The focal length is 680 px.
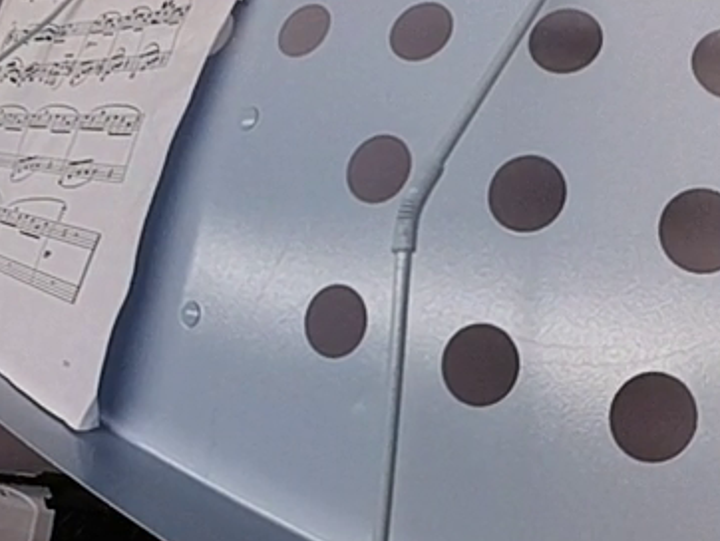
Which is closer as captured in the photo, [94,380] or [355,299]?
[355,299]

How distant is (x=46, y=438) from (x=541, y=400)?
15.1cm

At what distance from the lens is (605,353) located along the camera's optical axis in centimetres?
14.2

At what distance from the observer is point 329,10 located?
20.5 centimetres

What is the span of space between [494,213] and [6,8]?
0.31 m

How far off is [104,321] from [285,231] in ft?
0.23

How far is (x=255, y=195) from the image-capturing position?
8.01 inches

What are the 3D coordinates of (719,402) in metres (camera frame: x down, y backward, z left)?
(0.027, -0.127, -0.076)

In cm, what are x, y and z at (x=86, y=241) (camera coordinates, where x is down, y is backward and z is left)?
(-1.2, -23.1, 9.9)

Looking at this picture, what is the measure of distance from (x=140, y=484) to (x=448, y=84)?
0.14 meters

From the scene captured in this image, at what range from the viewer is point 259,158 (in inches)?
8.11

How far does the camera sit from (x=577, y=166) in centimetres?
15.5

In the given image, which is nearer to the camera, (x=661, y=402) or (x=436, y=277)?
(x=661, y=402)

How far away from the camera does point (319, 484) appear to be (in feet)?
0.56

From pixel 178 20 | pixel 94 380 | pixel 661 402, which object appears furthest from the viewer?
pixel 178 20

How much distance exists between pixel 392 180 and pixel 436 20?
0.162 feet

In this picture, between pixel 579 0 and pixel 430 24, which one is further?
pixel 430 24

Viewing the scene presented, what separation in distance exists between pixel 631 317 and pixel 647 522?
0.148ft

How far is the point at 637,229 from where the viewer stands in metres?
0.14

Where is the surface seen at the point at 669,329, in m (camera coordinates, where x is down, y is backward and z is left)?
(0.012, -0.136, -0.067)

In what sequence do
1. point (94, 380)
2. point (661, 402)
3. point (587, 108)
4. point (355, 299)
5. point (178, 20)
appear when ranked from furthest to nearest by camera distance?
point (178, 20) → point (94, 380) → point (355, 299) → point (587, 108) → point (661, 402)

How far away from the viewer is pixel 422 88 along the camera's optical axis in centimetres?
18.1

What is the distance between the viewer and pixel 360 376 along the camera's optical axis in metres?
0.17
